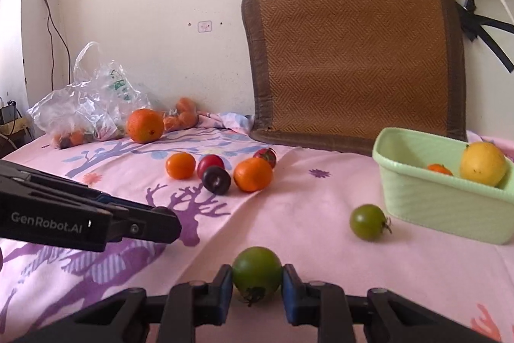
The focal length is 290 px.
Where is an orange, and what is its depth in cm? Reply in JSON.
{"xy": [252, 175], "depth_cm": 26.8}
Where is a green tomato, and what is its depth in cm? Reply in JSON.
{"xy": [257, 268], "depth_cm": 13.4}
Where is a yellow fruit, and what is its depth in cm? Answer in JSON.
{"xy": [483, 164], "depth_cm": 23.1}
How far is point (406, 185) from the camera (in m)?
0.20
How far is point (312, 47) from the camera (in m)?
0.44
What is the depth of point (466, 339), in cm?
5.2
